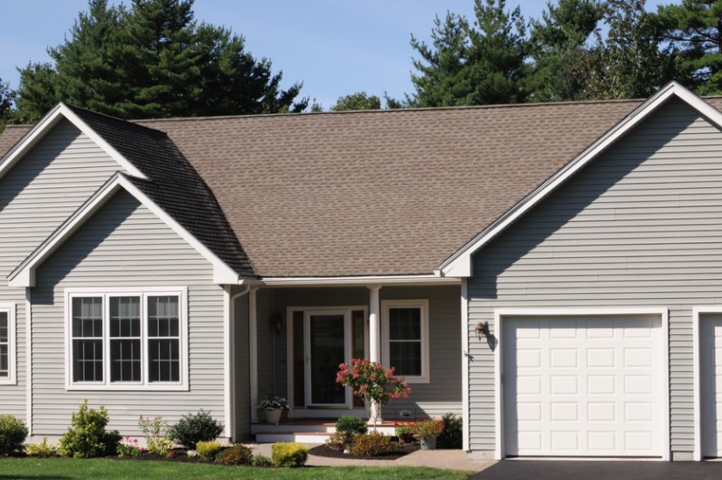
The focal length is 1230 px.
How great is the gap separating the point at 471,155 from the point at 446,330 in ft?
13.2

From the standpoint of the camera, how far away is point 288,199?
83.4 ft

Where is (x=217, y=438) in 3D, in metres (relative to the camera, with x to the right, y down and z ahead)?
(-2.65, 3.66, 22.59)

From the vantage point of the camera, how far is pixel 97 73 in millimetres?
49107

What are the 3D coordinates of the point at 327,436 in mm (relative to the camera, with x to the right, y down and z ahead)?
(-633, 3696, 22947)

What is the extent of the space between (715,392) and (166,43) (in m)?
35.0

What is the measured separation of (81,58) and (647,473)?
3663 centimetres

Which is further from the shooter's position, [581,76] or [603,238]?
[581,76]

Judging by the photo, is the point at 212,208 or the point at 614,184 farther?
the point at 212,208

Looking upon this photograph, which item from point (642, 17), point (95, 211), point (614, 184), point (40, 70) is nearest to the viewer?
point (614, 184)

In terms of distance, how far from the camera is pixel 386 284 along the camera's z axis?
76.3 ft

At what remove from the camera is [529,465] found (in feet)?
63.0

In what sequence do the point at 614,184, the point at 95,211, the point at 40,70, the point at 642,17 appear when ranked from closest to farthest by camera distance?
the point at 614,184, the point at 95,211, the point at 642,17, the point at 40,70

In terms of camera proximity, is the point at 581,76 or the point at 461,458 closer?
the point at 461,458

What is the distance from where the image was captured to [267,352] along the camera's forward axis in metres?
24.6

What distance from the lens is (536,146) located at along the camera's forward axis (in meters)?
25.3

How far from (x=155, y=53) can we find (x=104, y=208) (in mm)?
26271

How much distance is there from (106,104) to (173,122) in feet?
66.6

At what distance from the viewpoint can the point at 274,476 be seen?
1820 centimetres

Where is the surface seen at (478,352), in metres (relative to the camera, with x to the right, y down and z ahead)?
(1.94, 1.86, 20.12)

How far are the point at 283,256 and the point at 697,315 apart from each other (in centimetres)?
821

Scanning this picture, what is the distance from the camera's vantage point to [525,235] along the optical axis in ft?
65.9

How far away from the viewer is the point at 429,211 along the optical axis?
24302mm
